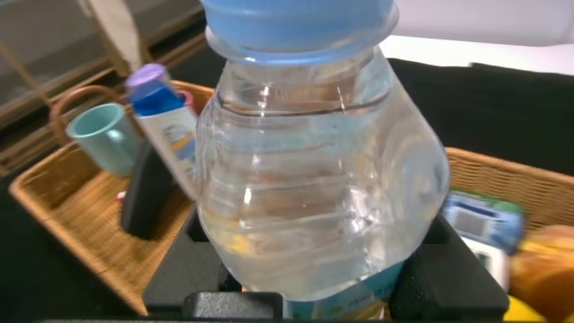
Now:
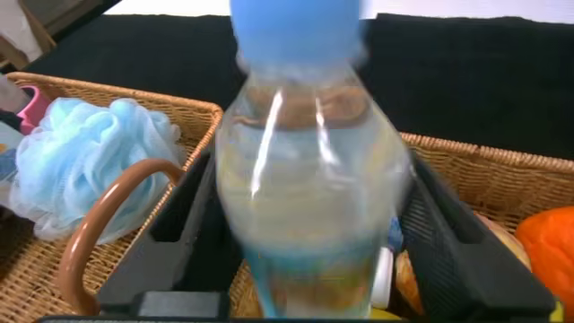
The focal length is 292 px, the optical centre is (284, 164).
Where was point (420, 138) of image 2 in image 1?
[531, 168]
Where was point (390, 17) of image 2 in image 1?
[484, 67]
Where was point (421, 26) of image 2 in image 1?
[515, 78]
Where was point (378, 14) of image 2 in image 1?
[472, 64]
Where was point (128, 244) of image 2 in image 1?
hidden
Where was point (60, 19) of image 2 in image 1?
[156, 37]
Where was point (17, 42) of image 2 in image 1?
[126, 54]
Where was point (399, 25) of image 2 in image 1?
[493, 75]
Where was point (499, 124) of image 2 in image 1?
out of view
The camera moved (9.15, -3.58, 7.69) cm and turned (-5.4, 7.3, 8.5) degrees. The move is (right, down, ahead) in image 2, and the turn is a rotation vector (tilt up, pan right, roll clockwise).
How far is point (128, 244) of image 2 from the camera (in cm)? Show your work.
Same point in image 1: hidden, so can't triangulate
Depth ≈ 28.7 cm
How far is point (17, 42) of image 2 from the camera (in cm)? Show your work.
Same point in image 1: (126, 54)
Lens distortion: small
Corrected for the turn = (126, 54) rotated by (5.4, -7.3, -8.5) degrees = (47, 41)
Parallax in x = 47 − 17 = 30 px
Pixels from centre = 47 − 284 = -237 px
Depth = (focal length × move right − pixels from centre × move ahead) ÷ parallax = (292 × 9.15 − (-237) × 7.69) ÷ 30 = (2671.8 − (-1822.53)) ÷ 30 = 4494.33 ÷ 30 = 149.8 cm
